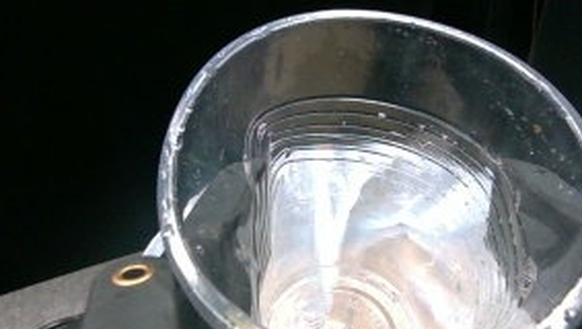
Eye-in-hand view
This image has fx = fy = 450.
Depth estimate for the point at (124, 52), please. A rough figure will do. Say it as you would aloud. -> Forty-four inches
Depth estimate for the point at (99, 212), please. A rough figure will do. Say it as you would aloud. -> Fifty-two inches
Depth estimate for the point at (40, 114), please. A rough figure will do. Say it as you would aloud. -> Forty-four inches
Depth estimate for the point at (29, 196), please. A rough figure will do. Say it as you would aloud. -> Forty-eight inches
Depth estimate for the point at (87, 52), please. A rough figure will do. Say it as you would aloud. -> Forty-three inches
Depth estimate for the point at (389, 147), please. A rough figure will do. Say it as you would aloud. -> Six inches
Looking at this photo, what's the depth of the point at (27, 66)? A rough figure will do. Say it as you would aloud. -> Forty-two inches
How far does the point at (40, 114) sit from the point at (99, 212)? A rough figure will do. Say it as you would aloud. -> Thirteen inches
